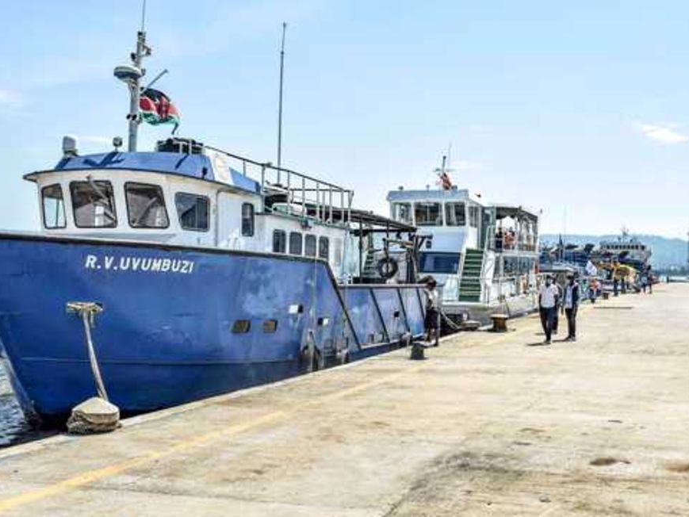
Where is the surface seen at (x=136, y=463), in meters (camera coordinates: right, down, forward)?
(-1.76, 1.74, 6.82)

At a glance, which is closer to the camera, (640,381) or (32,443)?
(32,443)

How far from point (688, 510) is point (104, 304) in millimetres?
7148

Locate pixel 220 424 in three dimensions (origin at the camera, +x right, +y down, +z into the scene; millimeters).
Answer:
(-1319, 1772, 8562)

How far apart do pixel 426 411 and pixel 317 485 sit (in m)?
3.54

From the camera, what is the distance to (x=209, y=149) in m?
13.0

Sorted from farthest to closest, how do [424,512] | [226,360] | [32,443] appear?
[226,360]
[32,443]
[424,512]

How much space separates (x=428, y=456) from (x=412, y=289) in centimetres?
1347

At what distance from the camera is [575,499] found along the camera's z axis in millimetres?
5735

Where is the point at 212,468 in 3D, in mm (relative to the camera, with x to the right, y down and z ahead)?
(-1104, 1749, 6695)

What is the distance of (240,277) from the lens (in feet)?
39.1

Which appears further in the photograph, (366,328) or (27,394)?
(366,328)

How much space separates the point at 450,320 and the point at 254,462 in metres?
17.5

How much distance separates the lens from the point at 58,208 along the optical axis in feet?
41.4

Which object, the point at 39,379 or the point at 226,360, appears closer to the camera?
the point at 39,379

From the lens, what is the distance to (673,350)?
17.7m

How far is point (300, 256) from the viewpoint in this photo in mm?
13742

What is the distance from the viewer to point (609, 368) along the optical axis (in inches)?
558

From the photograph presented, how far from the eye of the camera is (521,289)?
32722mm

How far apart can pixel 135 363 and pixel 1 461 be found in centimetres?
385

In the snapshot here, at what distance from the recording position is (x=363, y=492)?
6.02 metres

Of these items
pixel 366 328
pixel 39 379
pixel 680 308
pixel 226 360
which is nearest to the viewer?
pixel 39 379

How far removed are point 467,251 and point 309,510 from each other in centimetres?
2220
